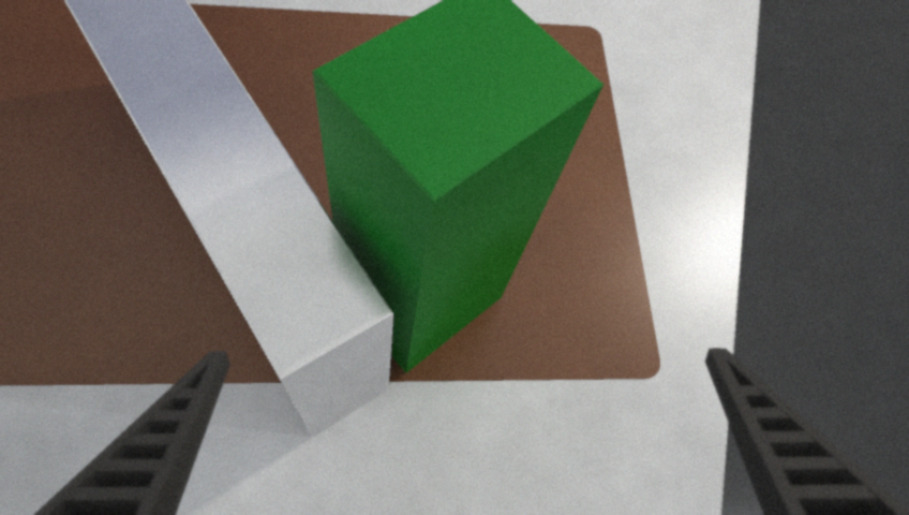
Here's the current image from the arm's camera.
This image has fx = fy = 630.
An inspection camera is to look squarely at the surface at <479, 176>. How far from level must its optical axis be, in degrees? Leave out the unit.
1
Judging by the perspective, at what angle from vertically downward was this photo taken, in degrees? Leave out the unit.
26
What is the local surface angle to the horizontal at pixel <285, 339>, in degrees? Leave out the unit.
0
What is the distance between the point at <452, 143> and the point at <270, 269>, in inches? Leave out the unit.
4
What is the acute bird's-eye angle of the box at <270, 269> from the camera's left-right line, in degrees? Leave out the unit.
56
